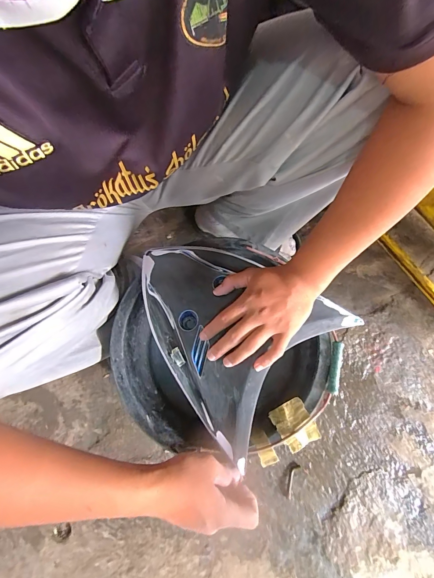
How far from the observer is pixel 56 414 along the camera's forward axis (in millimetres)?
656

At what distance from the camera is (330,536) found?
60.4 centimetres

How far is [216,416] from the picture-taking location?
394 mm

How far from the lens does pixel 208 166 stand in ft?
1.387

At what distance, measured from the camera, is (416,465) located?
2.063 ft

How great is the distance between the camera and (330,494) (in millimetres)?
620

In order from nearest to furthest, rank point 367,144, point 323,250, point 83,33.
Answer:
point 83,33 < point 367,144 < point 323,250

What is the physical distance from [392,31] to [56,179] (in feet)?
0.921

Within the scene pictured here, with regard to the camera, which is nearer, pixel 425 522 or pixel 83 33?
pixel 83 33

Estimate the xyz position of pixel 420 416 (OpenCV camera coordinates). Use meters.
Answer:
(0.453, 0.285, 0.650)

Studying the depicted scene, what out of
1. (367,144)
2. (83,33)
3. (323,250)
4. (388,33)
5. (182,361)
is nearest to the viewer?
(83,33)

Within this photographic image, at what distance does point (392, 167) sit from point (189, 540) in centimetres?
75.2

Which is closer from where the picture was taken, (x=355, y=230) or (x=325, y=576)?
(x=355, y=230)

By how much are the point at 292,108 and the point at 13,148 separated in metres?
0.273

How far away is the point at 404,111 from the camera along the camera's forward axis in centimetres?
25.0

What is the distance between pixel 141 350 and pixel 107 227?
0.212 meters

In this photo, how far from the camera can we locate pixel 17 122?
0.611 ft

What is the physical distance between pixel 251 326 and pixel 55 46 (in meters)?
0.305

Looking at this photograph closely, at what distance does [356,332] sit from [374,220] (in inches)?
18.13

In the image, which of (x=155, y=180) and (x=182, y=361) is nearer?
(x=155, y=180)

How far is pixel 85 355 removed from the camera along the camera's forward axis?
16.35 inches

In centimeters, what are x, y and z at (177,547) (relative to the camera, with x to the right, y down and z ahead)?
(-8.2, 53.5, 60.2)

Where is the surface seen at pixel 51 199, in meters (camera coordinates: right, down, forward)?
(-0.163, -0.089, 0.287)
